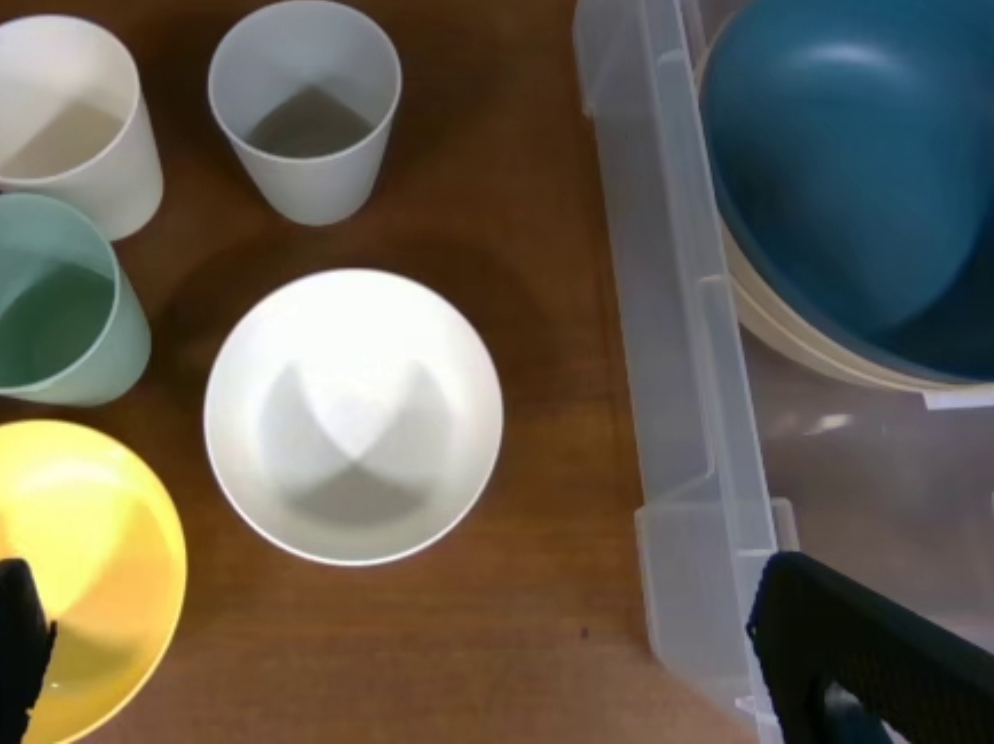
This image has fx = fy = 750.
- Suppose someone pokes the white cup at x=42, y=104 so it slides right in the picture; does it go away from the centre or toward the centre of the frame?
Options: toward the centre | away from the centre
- toward the centre
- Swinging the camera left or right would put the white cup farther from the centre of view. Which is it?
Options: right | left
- right
